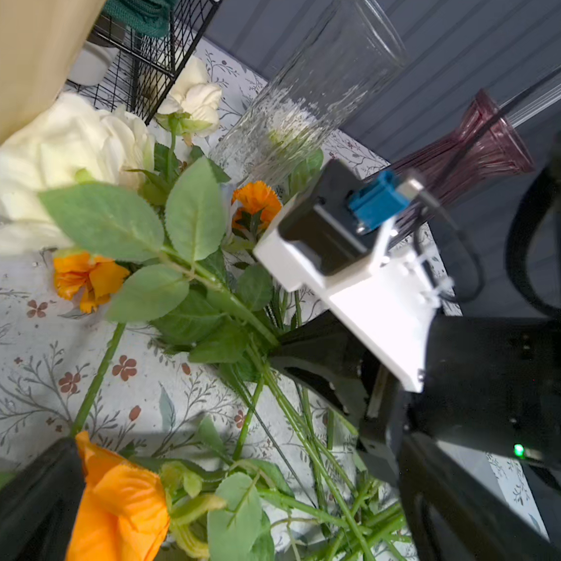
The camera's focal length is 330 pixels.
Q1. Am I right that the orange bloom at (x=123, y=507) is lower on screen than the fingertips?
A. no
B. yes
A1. B. yes

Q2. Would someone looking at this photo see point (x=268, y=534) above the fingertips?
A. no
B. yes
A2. A. no

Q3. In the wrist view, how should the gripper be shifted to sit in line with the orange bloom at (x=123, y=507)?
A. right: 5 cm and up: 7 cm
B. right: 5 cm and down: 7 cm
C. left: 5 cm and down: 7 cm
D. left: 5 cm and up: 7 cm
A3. C. left: 5 cm and down: 7 cm

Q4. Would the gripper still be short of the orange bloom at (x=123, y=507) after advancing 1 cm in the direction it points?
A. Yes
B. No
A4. A. Yes

